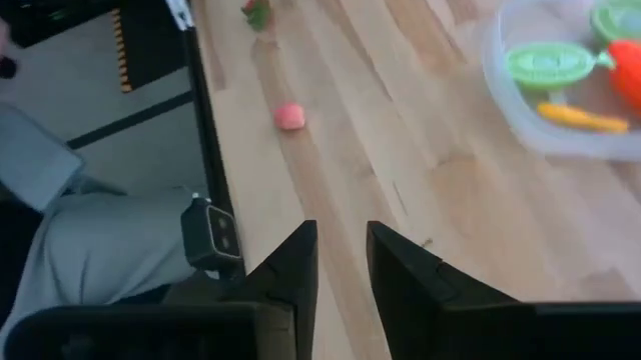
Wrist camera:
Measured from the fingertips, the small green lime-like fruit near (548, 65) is 27.5 cm away.
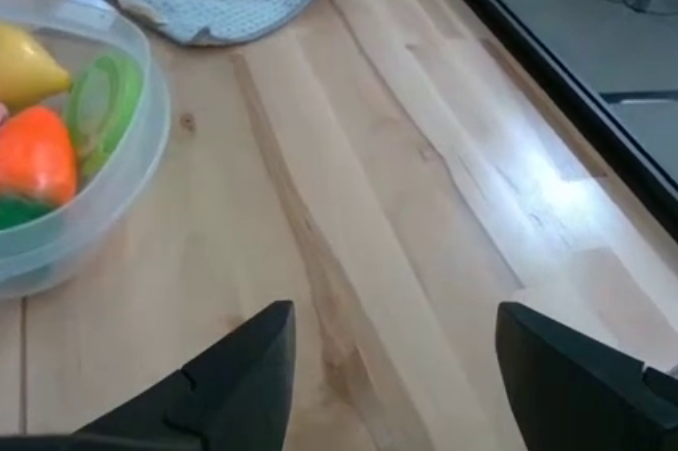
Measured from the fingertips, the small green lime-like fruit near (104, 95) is 21.9 cm away.
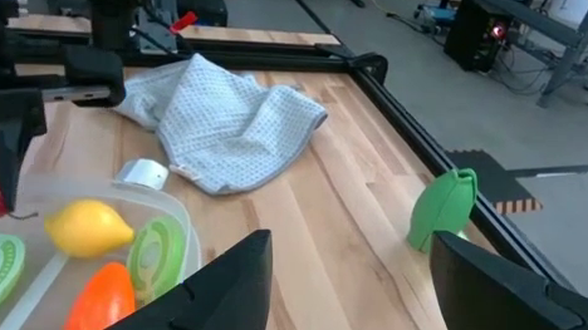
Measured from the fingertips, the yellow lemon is 26.2 cm away.
